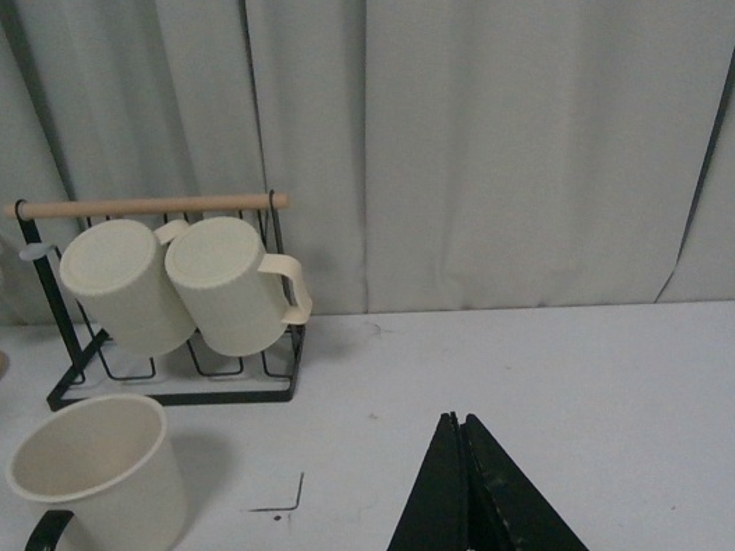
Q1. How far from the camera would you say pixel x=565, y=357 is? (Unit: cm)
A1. 55.4 cm.

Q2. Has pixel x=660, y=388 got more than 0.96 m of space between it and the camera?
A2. No.

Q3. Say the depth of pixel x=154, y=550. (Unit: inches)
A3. 14.3 in.

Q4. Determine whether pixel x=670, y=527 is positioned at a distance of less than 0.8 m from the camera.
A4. Yes.

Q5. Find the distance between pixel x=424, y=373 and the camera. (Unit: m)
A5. 0.543 m.

